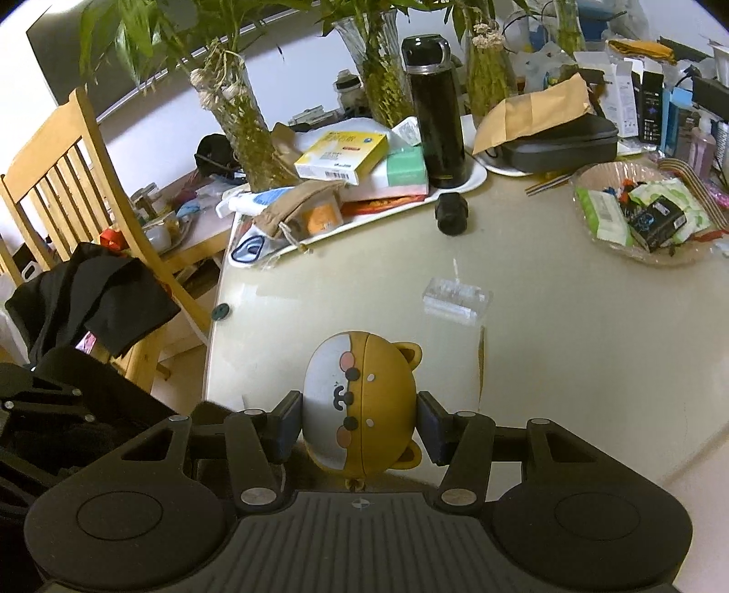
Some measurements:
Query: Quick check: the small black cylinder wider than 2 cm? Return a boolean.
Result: true
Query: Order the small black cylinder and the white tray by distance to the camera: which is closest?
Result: the small black cylinder
